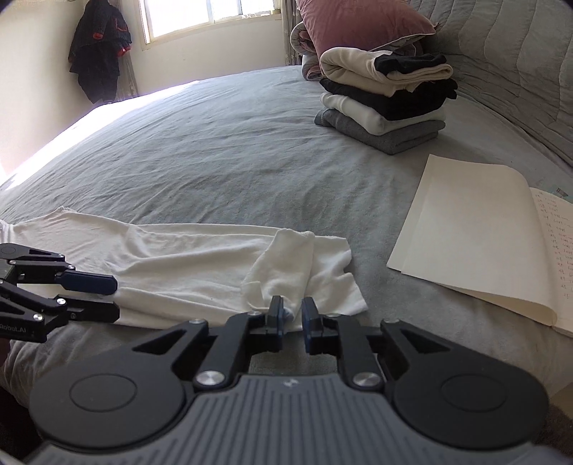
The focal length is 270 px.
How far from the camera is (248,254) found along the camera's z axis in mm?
221

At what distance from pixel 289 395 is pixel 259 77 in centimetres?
131.5

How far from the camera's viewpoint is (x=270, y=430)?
40 millimetres

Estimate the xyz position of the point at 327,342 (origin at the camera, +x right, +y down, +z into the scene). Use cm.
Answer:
(1.5, 3.9, 9.3)

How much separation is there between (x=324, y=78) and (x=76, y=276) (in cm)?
49.4

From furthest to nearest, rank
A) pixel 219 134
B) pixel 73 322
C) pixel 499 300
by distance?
pixel 219 134, pixel 73 322, pixel 499 300

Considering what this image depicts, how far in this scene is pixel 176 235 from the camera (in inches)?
10.04

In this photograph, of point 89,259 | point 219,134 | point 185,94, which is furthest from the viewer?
point 185,94

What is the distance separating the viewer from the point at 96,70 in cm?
159.7

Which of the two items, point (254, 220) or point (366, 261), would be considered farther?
point (254, 220)

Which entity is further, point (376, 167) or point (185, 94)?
point (185, 94)

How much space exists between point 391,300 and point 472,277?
0.234 ft

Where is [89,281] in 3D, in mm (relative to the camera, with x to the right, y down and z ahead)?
(-168, 37, 177)

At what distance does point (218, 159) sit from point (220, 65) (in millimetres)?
2393

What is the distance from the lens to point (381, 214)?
25.3 cm

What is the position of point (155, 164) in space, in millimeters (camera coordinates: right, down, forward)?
(-240, -131, 426)

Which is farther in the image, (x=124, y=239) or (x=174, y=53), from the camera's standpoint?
(x=174, y=53)

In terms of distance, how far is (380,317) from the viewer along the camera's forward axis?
0.17 meters

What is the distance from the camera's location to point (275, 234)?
239mm

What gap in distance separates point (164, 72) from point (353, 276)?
2882mm

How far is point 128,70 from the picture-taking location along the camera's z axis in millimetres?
1969

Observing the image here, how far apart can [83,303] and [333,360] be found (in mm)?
181

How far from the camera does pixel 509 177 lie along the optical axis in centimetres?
25.0
